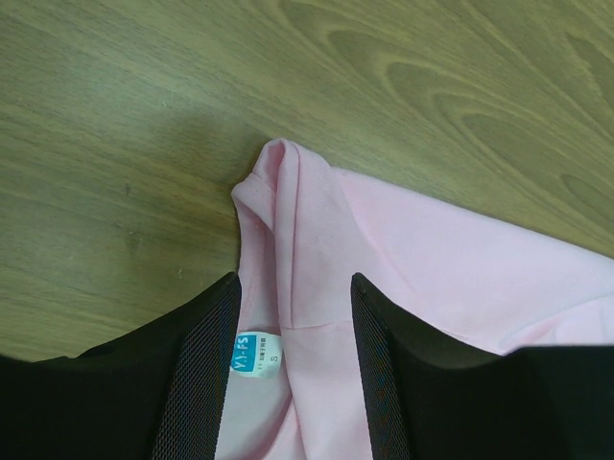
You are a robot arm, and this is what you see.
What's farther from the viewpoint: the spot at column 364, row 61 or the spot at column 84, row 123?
I think the spot at column 364, row 61.
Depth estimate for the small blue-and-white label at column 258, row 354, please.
Depth: 20.5 centimetres.
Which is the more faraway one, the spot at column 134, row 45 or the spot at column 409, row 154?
The spot at column 409, row 154 is farther.
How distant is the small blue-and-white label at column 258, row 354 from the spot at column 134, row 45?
Roughly 16.0 centimetres in a straight line.
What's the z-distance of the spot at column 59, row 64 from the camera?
The spot at column 59, row 64 sits about 15.2 centimetres away.
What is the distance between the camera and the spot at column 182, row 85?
Roughly 16.9 centimetres.
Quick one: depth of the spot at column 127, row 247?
17.7 centimetres or so.
